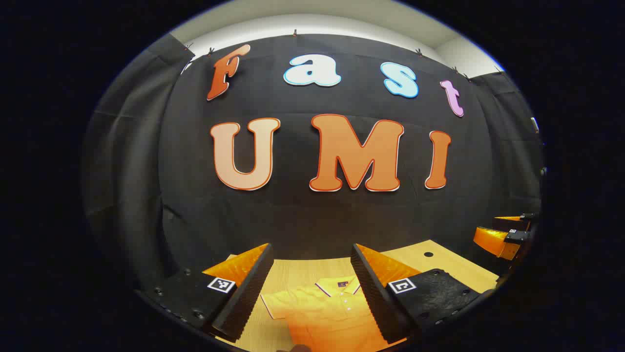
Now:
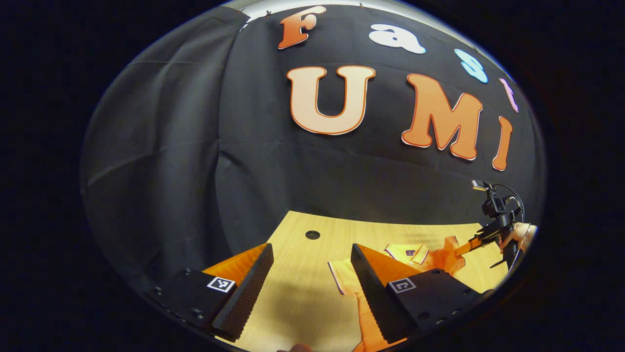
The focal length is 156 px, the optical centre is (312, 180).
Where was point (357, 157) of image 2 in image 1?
[273, 207]
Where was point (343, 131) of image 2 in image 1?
[258, 186]
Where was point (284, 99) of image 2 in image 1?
[211, 155]
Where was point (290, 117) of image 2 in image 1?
[215, 174]
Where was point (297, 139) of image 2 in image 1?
[223, 193]
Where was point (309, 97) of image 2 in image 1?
[228, 155]
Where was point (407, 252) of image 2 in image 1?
[339, 284]
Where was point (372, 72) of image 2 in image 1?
[277, 123]
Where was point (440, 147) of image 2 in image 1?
[353, 187]
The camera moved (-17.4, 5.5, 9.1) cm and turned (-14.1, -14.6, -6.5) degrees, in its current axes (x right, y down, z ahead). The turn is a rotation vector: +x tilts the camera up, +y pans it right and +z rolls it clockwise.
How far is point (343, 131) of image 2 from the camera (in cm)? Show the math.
Match in image 1: (258, 186)
Lens distortion: too large to triangulate
Depth ≈ 54.9 cm
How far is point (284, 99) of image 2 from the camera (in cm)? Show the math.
Match in image 1: (211, 155)
Lens distortion: too large to triangulate
Depth ≈ 56.5 cm
